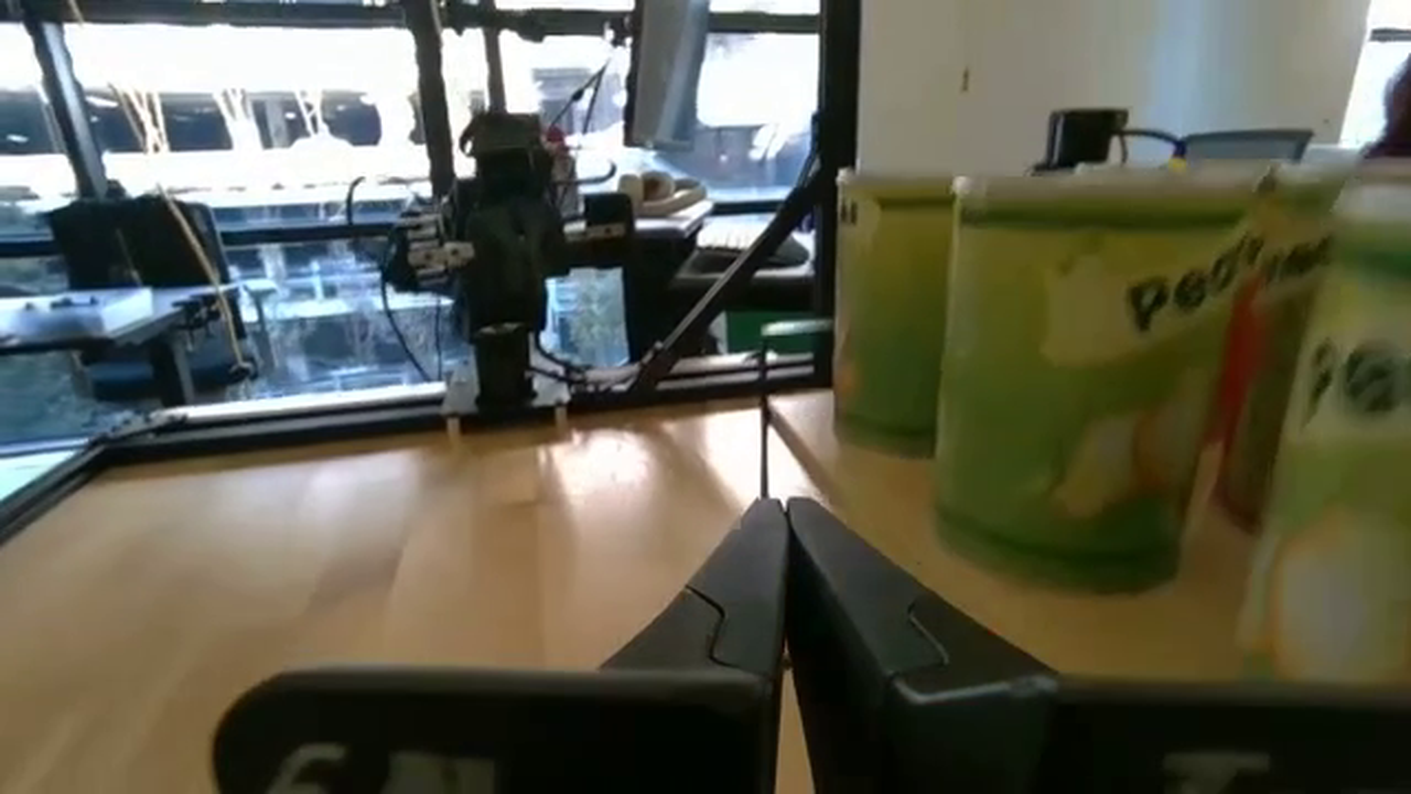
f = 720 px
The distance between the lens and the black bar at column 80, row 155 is 105.8 in.
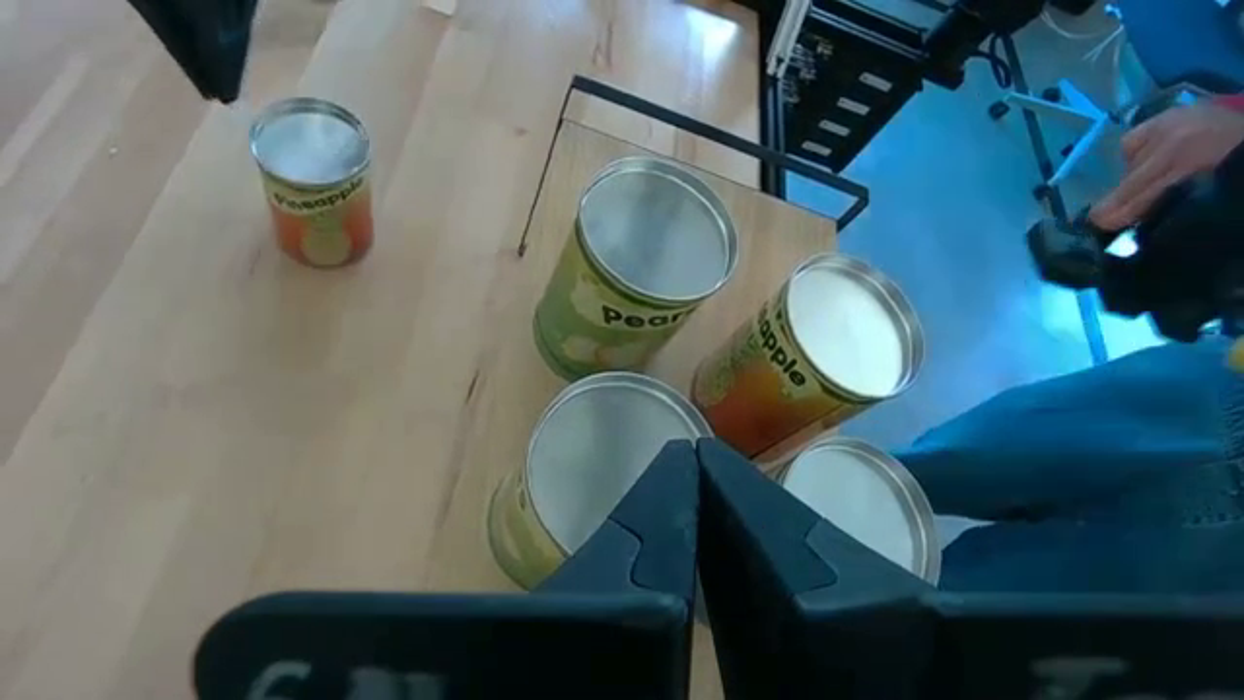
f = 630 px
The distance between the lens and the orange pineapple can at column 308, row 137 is 15.1 in.
